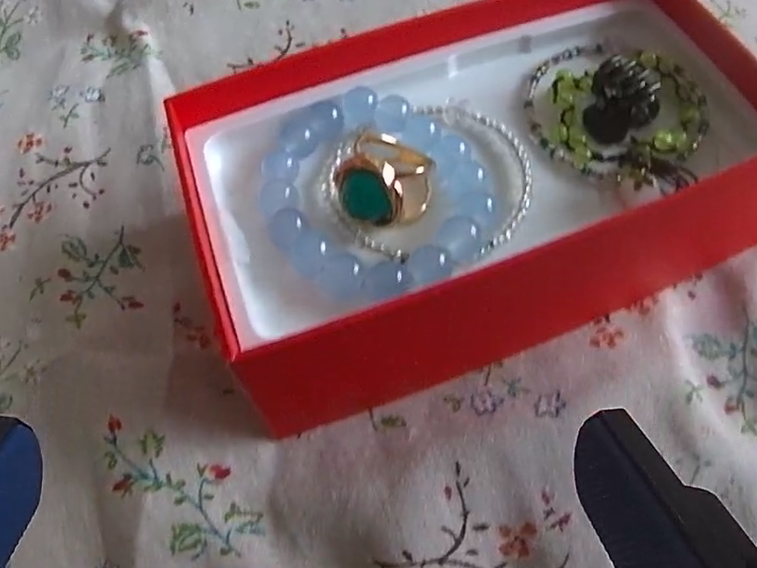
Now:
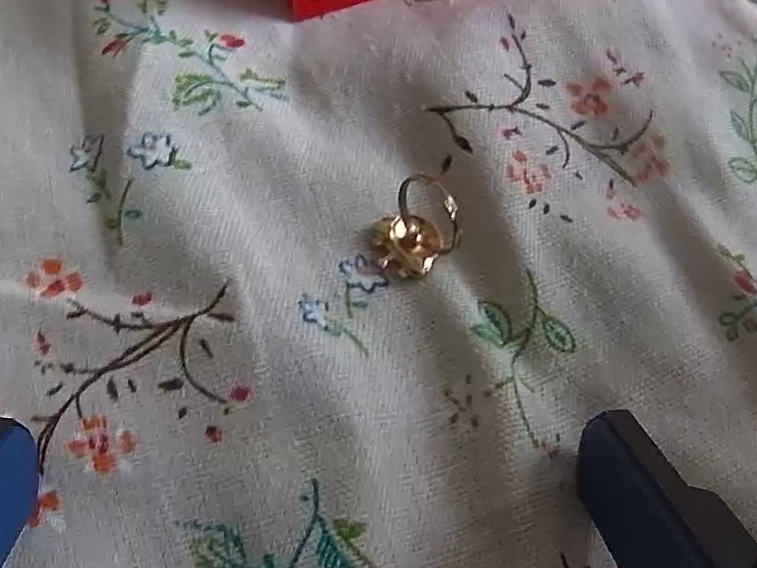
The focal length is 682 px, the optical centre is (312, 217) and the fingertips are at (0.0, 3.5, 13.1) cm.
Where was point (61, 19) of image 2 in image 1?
[78, 437]
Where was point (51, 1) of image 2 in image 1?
[68, 415]
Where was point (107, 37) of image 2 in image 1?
[115, 474]
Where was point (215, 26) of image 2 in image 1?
[206, 455]
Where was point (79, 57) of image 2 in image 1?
[95, 483]
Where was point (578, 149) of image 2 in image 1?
out of view
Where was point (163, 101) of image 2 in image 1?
[162, 549]
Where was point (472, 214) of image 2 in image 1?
out of view
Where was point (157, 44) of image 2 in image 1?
[155, 491]
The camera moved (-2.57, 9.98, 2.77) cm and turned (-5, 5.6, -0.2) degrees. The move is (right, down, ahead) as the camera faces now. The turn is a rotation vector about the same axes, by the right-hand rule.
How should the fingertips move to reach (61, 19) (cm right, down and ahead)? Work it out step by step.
In image 1: (78, 437)
Lens distortion: too large to triangulate
Estimated depth ≈ 16.0 cm
Right of the camera ≈ -6.4 cm
Down from the camera ≈ -5.0 cm
From the fingertips = (right, down, depth) − fingertips = (-6.4, -5.0, 16.0) − (0.0, 3.5, 13.1) = (-6.4, -8.5, 2.9) cm
Would closing now pinch that exact spot? no
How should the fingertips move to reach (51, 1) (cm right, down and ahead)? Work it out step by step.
In image 1: (68, 415)
Lens distortion: too large to triangulate
Estimated depth ≈ 16.4 cm
Right of the camera ≈ -6.9 cm
Down from the camera ≈ -5.7 cm
From the fingertips = (right, down, depth) − fingertips = (-6.9, -5.7, 16.4) − (0.0, 3.5, 13.1) = (-6.9, -9.2, 3.3) cm
Would closing now pinch that exact spot? no
